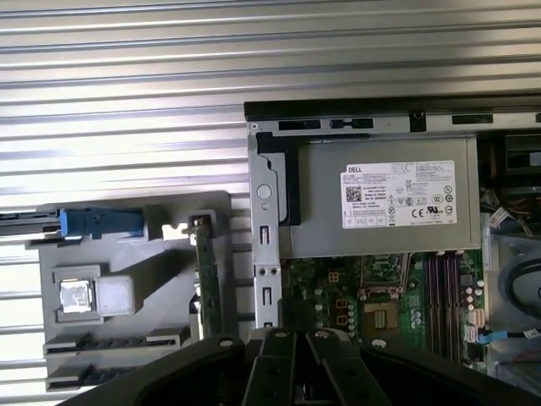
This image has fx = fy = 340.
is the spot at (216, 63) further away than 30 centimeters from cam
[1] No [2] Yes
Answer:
[2] Yes
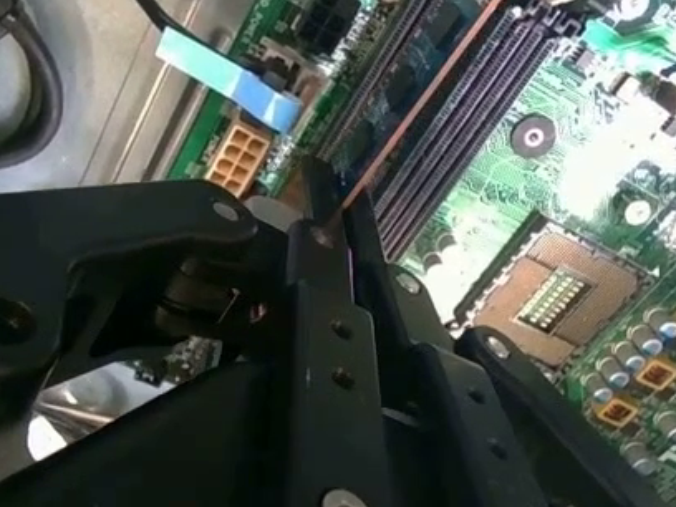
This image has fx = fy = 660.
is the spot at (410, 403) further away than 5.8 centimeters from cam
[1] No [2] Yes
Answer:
[2] Yes
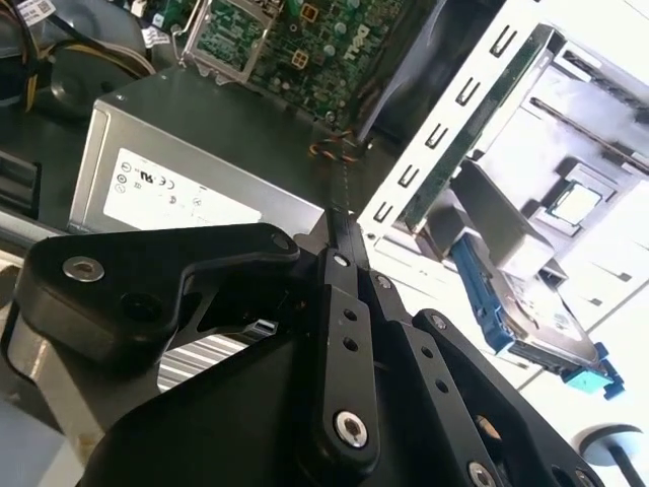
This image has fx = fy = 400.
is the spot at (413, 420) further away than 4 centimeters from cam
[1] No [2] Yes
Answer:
[2] Yes
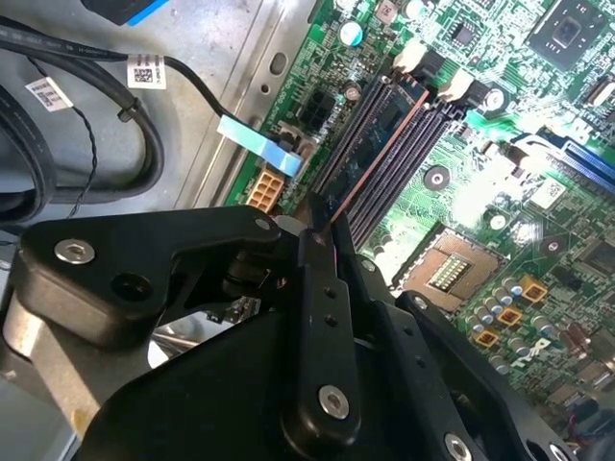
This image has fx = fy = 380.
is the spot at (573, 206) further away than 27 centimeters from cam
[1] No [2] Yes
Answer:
[1] No
